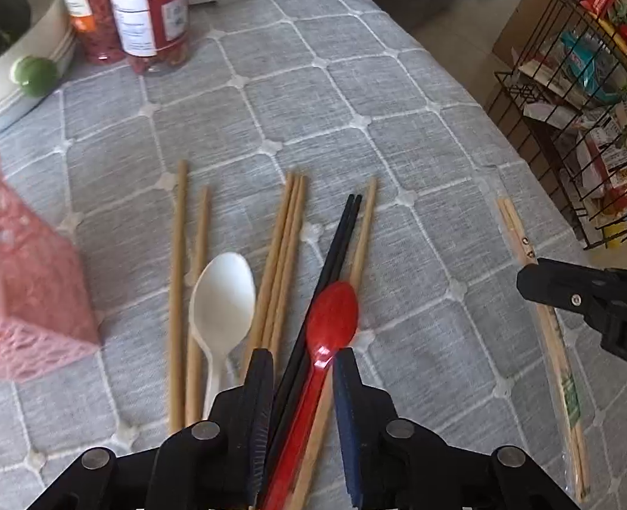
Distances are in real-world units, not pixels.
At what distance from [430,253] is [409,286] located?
2.9 centimetres

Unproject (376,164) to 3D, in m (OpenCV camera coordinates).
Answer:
(0.045, -0.064, 0.252)

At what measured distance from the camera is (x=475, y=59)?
874mm

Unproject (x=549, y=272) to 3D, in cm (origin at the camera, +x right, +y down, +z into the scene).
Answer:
(12.0, 0.8, 15.8)

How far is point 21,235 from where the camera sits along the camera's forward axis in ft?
0.417

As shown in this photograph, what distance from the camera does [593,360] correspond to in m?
0.210

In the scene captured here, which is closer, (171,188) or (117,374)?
(117,374)

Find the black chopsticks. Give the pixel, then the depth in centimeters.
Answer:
[343, 246], 22.4 centimeters

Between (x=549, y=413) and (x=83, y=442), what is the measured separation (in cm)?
29.8

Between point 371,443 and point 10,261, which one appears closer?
point 371,443

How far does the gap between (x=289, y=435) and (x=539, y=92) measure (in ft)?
1.837

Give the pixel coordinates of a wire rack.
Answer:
(613,102)

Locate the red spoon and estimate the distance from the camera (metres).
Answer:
(329, 320), 0.193 metres

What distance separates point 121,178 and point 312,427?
0.201m

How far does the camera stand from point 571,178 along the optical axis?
0.425m

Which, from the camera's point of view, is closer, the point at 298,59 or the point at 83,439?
the point at 83,439

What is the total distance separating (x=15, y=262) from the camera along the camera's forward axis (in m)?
0.115

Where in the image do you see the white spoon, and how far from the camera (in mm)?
(223,294), 197 mm

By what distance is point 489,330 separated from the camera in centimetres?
21.5

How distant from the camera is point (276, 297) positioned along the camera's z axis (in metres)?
0.203

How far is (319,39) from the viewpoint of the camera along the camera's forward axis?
296 mm
